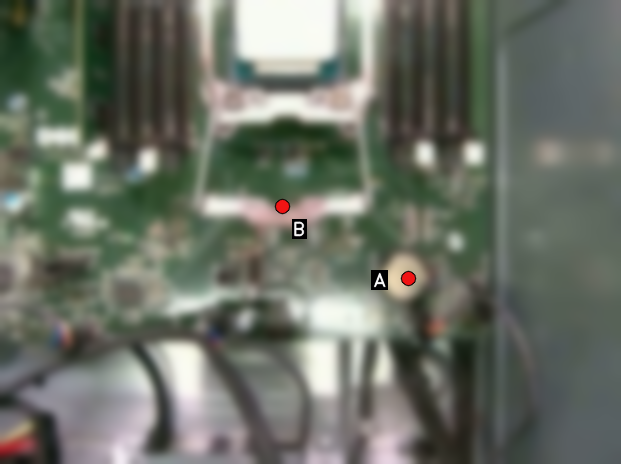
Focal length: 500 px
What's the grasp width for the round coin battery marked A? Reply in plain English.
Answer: Just about 2.3 cm.
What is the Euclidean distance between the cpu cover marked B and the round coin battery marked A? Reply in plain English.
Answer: Approximately 6.3 cm.
